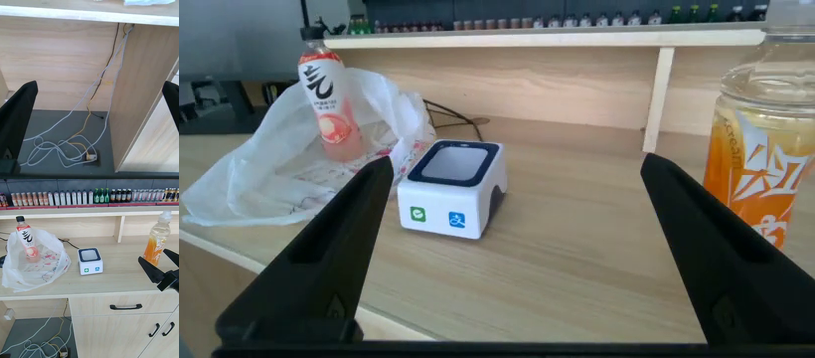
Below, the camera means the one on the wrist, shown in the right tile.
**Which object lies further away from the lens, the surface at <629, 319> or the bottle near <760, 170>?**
the surface at <629, 319>

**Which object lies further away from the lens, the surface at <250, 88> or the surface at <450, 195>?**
the surface at <250, 88>

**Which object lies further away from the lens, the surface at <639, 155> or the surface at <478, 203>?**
the surface at <639, 155>

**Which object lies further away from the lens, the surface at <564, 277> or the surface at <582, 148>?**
the surface at <582, 148>

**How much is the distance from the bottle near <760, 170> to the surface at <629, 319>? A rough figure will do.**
roughly 147mm

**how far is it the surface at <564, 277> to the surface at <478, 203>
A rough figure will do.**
roughly 111mm

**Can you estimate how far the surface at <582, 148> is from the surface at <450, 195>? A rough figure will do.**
roughly 292mm

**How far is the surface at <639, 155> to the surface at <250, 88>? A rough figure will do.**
roughly 956mm

